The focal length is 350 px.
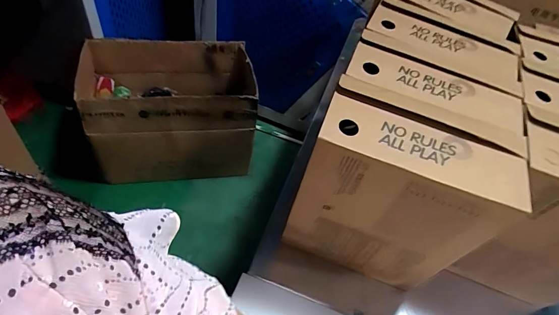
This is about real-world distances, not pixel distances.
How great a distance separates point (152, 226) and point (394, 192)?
0.291 metres

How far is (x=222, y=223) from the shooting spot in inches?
58.53

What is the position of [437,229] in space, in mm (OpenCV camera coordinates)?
(207, 95, 463)

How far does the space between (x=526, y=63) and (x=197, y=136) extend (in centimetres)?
103.7

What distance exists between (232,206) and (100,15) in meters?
0.899

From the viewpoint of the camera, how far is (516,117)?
47.1 cm

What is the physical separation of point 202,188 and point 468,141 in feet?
4.087

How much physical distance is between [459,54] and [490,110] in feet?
0.428

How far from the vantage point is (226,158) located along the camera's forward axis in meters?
1.460

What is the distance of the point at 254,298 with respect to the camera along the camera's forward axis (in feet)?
1.921

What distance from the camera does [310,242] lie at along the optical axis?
1.998ft

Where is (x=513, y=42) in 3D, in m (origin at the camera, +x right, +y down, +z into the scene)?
(0.402, -0.197, 0.606)

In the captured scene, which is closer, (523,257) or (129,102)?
(523,257)

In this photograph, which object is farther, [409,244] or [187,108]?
[187,108]

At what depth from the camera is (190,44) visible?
1360 mm

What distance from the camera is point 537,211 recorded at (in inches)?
18.73

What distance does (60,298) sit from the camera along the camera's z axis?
17.6 cm

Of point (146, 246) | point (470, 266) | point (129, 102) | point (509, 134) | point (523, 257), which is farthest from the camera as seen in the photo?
point (129, 102)

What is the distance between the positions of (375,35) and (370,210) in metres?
0.274

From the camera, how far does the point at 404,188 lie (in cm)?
42.1

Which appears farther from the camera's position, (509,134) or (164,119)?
(164,119)

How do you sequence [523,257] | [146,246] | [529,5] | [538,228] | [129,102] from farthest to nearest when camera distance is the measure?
[529,5]
[129,102]
[523,257]
[538,228]
[146,246]

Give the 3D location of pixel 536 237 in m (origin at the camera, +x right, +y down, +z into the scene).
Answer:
(0.377, 0.117, 0.518)
